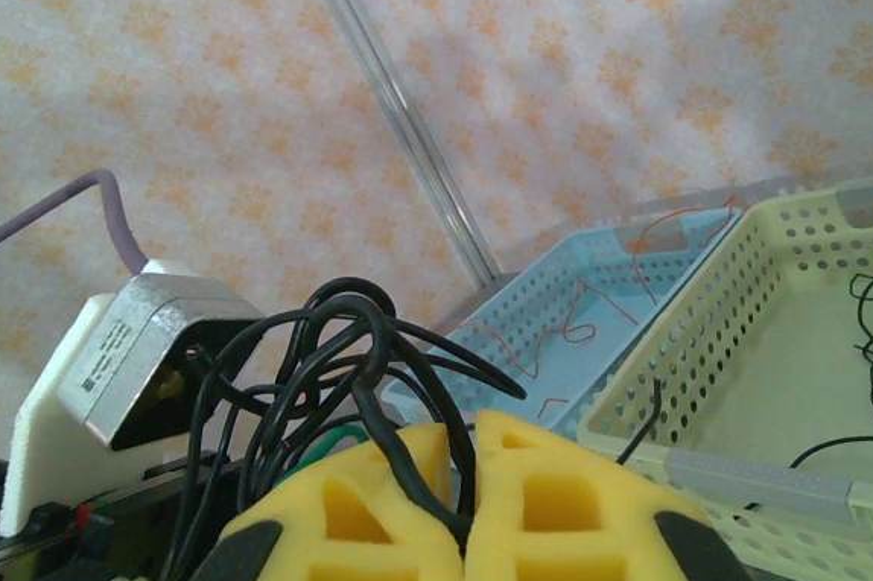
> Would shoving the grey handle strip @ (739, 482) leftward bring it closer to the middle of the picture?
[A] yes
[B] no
[A] yes
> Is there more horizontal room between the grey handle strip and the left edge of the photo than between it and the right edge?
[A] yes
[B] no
[A] yes
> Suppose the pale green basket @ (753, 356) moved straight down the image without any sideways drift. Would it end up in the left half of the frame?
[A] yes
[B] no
[B] no
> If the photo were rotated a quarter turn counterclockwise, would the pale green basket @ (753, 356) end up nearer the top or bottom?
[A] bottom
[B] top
[B] top
